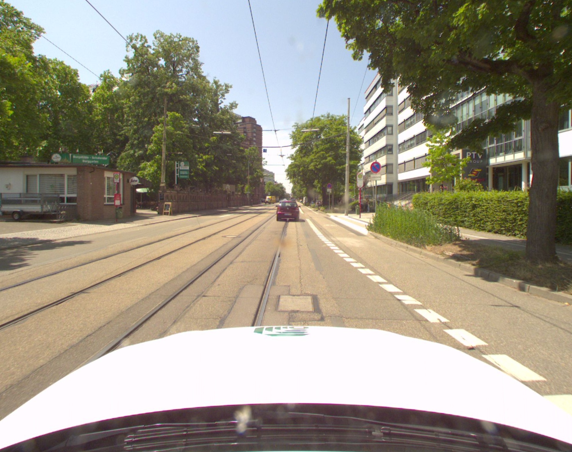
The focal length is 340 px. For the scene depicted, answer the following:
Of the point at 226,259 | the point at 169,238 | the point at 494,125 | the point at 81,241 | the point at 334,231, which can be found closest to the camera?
the point at 226,259

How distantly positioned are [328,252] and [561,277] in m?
5.19

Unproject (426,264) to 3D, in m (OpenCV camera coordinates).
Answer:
(3.44, 0.91, 8.50)

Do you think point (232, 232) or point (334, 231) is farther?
point (334, 231)

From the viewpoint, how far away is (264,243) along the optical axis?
1177 cm

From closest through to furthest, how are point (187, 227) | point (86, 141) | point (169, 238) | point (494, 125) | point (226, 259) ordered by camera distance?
1. point (226, 259)
2. point (494, 125)
3. point (169, 238)
4. point (187, 227)
5. point (86, 141)

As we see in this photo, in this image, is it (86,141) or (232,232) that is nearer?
(232,232)

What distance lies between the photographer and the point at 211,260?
850cm

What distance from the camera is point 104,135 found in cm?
5632

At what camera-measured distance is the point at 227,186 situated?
71.8 m

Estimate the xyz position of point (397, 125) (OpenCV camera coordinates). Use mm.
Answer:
(17791, -15908, 53199)

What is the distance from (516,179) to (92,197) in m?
30.9

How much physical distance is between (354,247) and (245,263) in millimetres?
4375

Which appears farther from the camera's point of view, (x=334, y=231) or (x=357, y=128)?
(x=357, y=128)

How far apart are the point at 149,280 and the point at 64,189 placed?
59.0 feet

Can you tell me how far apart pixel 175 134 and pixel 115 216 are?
16.0 metres

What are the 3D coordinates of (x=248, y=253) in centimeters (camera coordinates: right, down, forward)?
(-108, 74, 962)

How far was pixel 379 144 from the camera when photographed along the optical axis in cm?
5755

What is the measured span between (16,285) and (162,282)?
2.60 m

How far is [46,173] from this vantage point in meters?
20.0

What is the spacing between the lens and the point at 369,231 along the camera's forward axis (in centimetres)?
1604

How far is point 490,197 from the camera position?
14.8 m

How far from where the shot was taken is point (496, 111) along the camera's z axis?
1033cm
